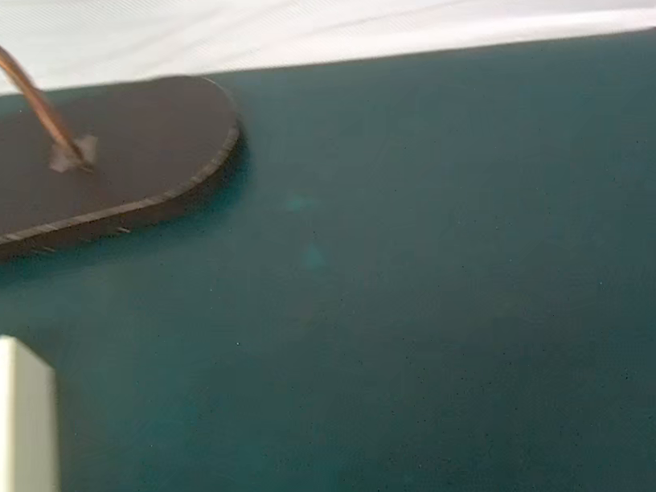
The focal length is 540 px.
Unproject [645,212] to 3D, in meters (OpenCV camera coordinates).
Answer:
(0.193, -0.019, 0.325)

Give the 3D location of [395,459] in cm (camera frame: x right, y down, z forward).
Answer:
(3.2, 9.4, 25.4)

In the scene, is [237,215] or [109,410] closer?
[109,410]

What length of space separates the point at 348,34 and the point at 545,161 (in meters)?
0.18

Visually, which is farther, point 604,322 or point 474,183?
point 474,183

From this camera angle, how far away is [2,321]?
32.6 centimetres

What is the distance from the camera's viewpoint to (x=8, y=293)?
33.8 cm

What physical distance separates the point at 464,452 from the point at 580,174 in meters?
0.19

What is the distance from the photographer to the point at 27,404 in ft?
0.87

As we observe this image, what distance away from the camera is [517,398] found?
26.5cm

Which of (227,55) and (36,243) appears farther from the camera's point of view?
(227,55)

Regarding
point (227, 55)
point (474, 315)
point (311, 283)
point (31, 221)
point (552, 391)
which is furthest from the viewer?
point (227, 55)

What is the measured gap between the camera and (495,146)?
37.1 centimetres

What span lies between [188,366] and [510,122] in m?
0.27

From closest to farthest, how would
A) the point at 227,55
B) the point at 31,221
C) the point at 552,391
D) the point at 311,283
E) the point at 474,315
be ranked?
the point at 552,391
the point at 474,315
the point at 311,283
the point at 31,221
the point at 227,55

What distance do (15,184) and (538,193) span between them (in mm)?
345

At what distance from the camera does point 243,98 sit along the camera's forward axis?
0.43 metres

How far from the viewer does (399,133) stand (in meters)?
0.39

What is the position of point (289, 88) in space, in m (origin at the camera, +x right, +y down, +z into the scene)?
(-0.029, -0.115, 0.430)

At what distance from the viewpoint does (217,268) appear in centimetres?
33.4

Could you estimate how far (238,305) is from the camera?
31.6 centimetres

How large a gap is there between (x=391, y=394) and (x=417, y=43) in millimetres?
281

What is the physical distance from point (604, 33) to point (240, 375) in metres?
0.38
